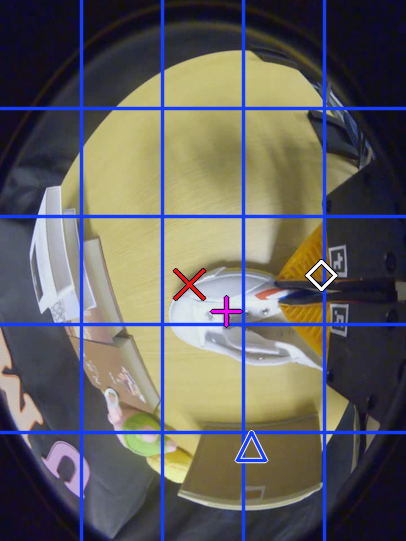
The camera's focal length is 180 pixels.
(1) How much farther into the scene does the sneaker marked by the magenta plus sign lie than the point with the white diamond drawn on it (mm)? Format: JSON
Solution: {"estimate_mm": 87}
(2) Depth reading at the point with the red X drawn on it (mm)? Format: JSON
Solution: {"estimate_mm": 176}
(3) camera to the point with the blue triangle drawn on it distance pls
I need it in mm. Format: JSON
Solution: {"estimate_mm": 189}
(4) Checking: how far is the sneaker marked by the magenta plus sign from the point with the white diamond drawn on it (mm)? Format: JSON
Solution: {"estimate_mm": 107}
